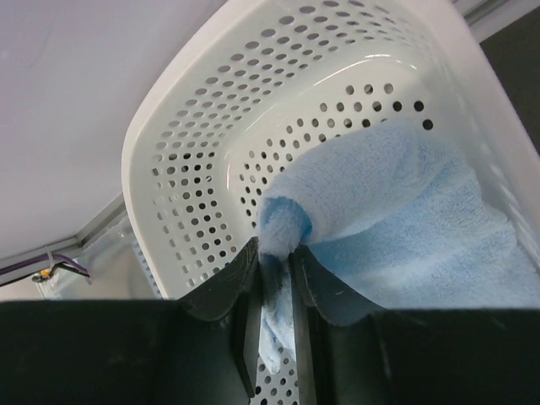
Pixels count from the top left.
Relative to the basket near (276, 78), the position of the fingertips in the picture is lower.
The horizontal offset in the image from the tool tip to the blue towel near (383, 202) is 5 centimetres right.
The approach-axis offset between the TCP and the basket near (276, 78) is 12 centimetres.
